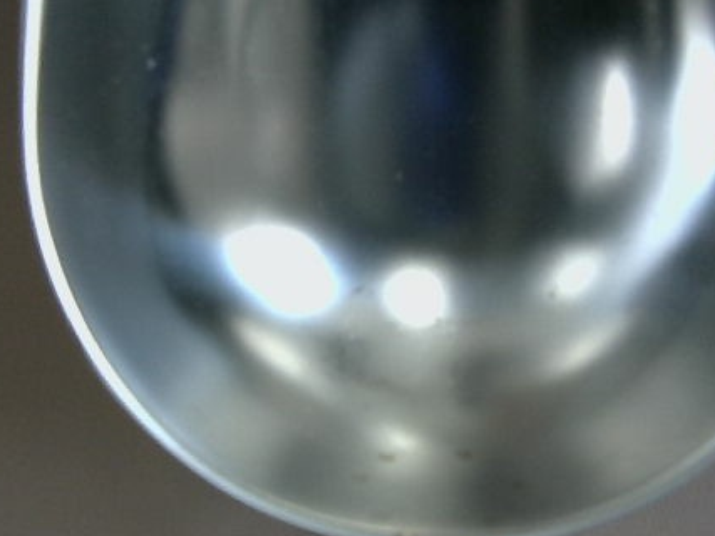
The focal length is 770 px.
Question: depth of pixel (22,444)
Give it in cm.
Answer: I'd say 16.6 cm.

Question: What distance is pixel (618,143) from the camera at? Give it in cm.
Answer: Around 12.0 cm.

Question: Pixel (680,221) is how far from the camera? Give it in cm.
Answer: I'd say 11.7 cm.

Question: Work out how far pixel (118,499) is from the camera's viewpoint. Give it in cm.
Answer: The depth is 16.8 cm.

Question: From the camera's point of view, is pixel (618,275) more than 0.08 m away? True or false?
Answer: true

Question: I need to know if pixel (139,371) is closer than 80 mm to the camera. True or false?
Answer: false

